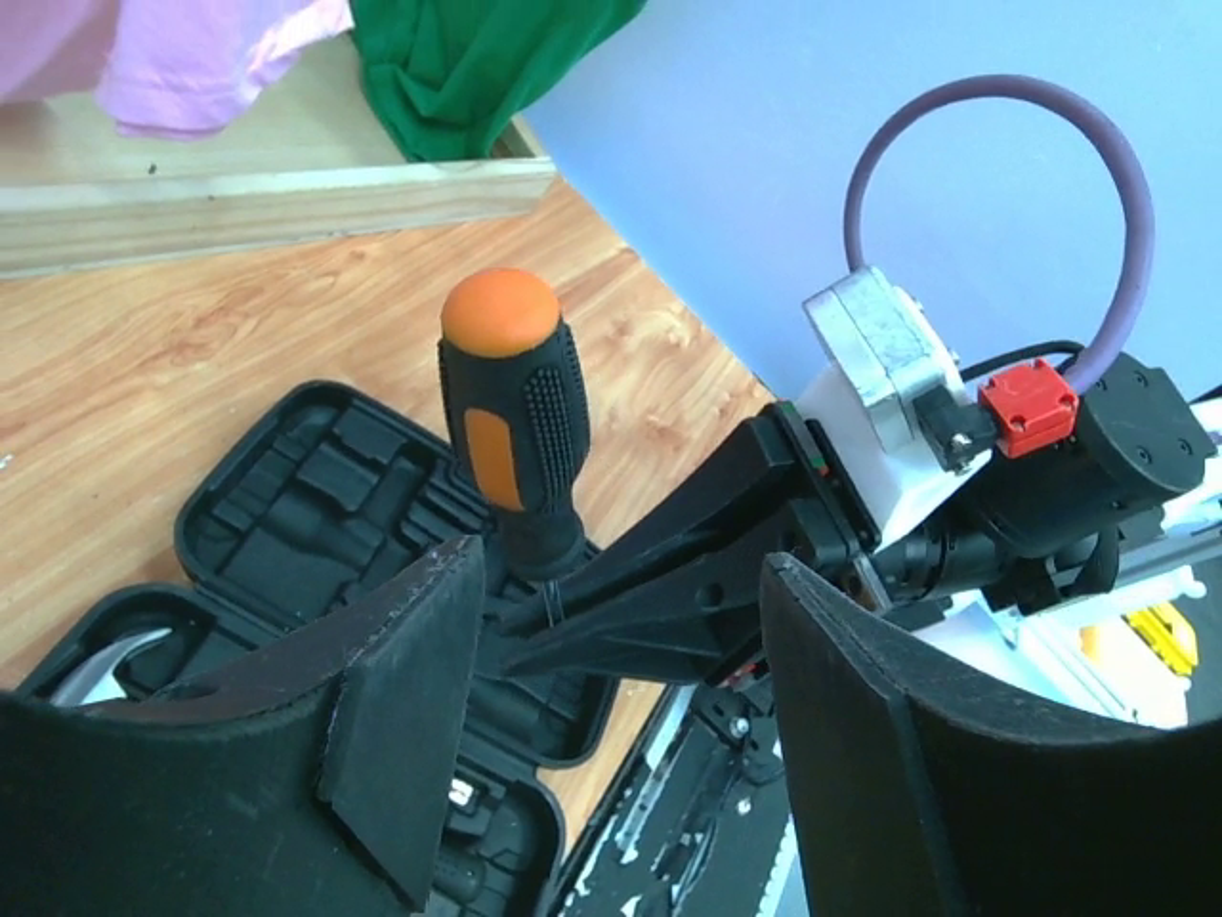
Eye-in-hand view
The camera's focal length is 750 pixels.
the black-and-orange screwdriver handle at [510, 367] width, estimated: 3.0 cm
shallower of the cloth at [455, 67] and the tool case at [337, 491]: the tool case
